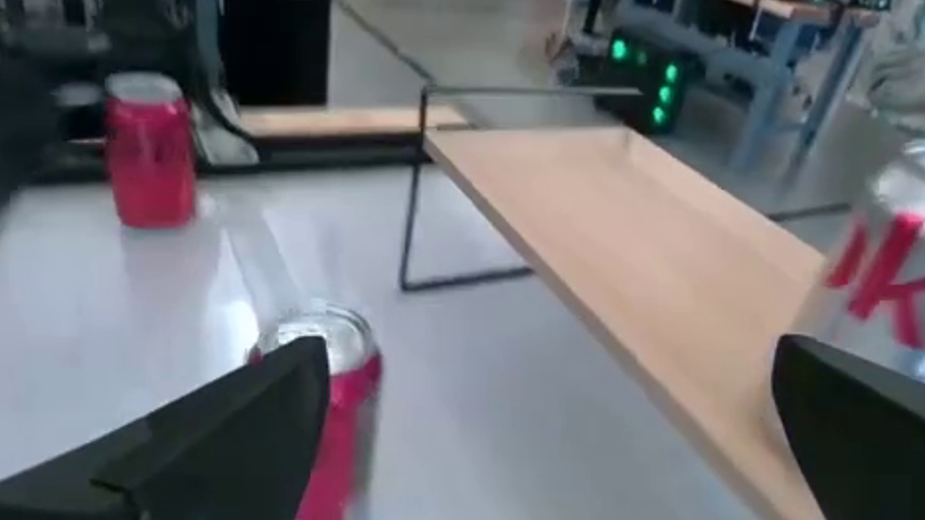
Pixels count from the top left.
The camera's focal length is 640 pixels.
Q1. If I nudge the red strawberry soda can located at (335, 495) horizontally to increase its separation from the gripper, does it move right or left?
[A] left [B] right
A1. [A] left

Q2. If someone wants to set a spoon beside the red strawberry soda can located at (335, 495) on the side opposite the gripper, which side, left or right, in the camera's view should they use?
[A] left [B] right
A2. [A] left

